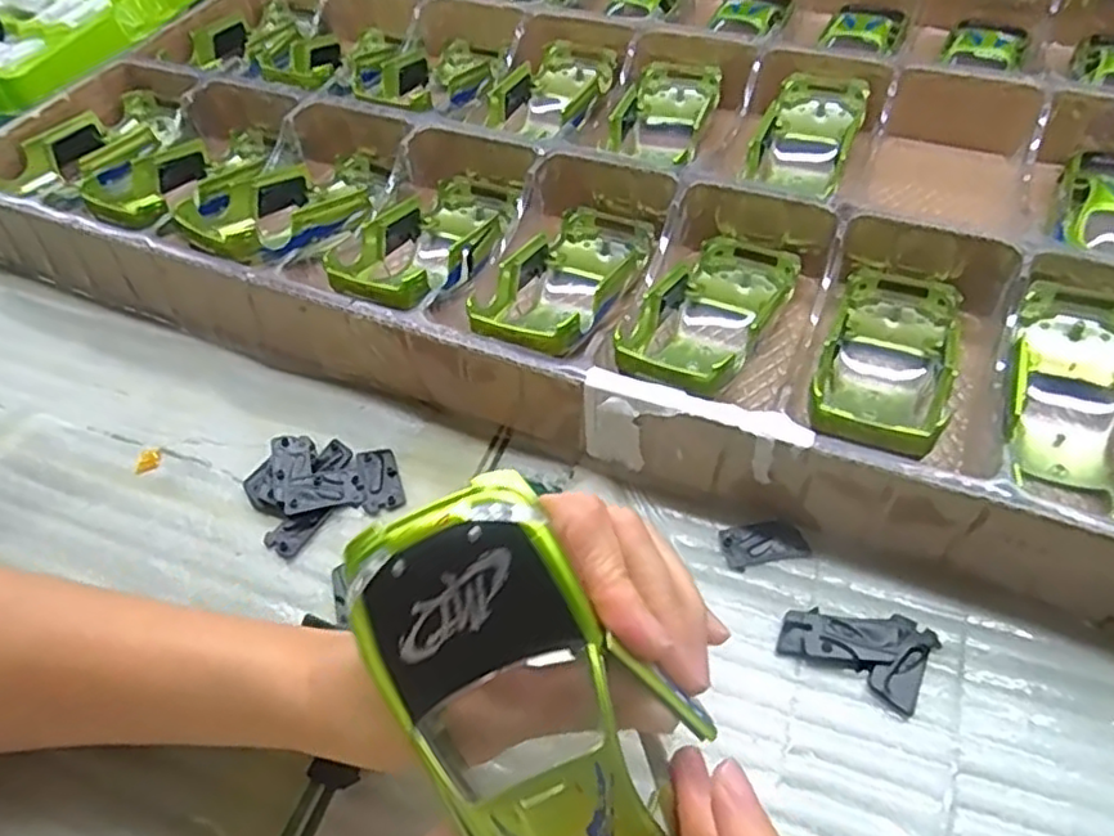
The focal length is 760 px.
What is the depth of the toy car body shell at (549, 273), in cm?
38.6
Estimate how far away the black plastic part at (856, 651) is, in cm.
28.3
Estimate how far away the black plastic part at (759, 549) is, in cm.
31.3
